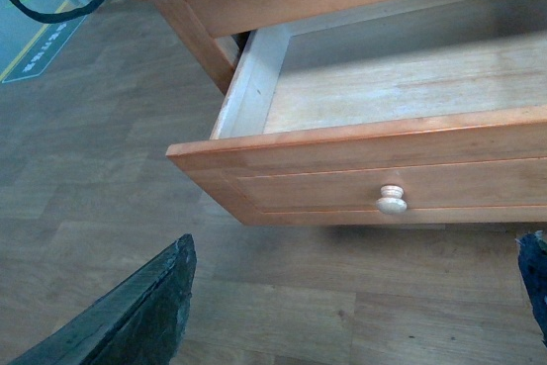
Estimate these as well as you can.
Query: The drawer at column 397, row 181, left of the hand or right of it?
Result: Right
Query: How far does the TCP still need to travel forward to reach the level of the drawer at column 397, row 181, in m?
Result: 0.19m
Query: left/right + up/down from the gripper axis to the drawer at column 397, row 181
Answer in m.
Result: Right by 0.06m, then down by 0.11m
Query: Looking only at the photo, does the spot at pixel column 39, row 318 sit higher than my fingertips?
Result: No
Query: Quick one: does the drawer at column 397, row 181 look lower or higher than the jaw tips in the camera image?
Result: Higher
